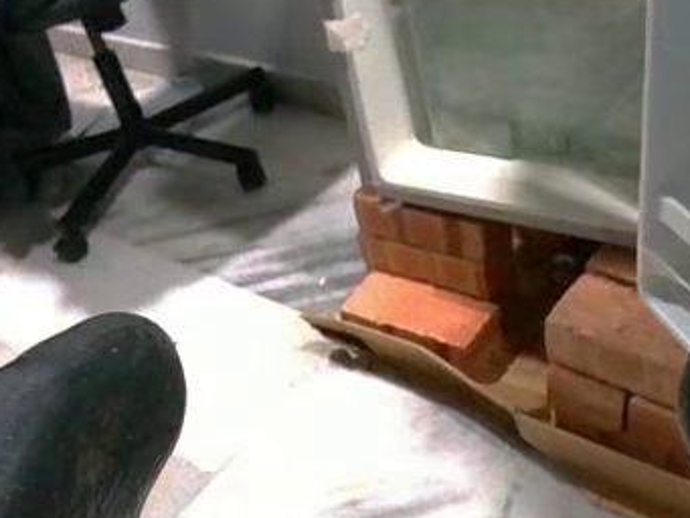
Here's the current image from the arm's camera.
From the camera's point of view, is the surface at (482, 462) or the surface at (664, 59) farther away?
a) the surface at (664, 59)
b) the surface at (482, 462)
b
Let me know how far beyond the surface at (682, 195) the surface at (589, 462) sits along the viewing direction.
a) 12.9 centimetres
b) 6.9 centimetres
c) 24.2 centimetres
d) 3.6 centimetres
c
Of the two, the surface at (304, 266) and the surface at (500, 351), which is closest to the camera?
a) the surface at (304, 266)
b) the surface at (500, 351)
b
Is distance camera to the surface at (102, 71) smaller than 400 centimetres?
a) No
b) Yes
b
